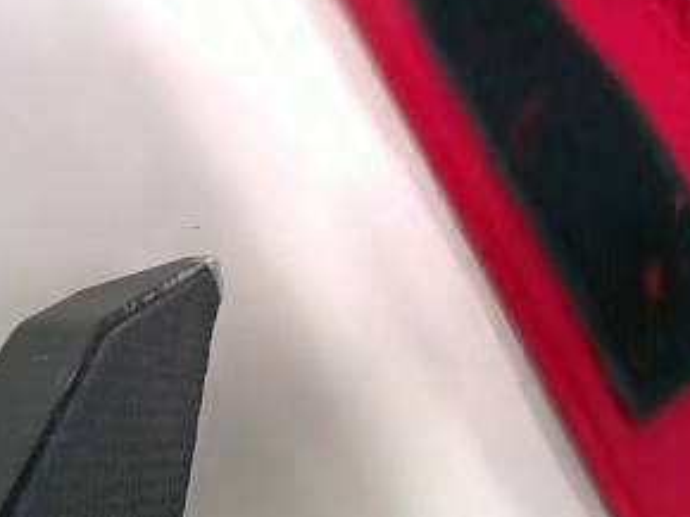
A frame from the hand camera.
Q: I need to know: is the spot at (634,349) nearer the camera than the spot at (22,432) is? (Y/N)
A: N.
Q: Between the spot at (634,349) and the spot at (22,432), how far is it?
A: That's roughly 3.5in.
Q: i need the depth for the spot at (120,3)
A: I'd say 4.7in.
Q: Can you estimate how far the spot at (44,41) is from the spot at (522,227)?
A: Around 2.6in.
